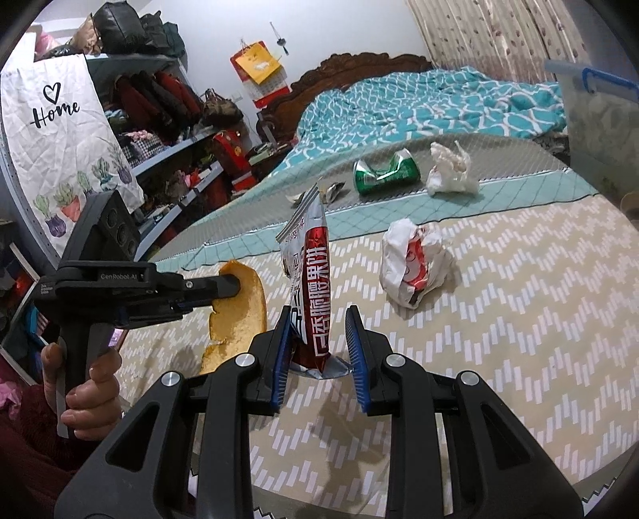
Which is further off, the point seen at (243,307) or the crushed green can seen at (387,174)?

The crushed green can

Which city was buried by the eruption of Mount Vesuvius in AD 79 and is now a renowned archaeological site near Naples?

Pompeii

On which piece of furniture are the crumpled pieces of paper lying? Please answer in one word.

Bed

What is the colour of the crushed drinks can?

The crushed can is green.

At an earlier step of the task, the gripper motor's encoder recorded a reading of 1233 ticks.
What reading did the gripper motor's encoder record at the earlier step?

The encoder recorded a reading of 1233 ticks.

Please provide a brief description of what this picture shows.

Black gripper jaws and a second hand-held black tool are positioned over a bed on which a snack wrapper, a can, crumpled papers and a peel-like item are scattered, with crowded shelves in the background.

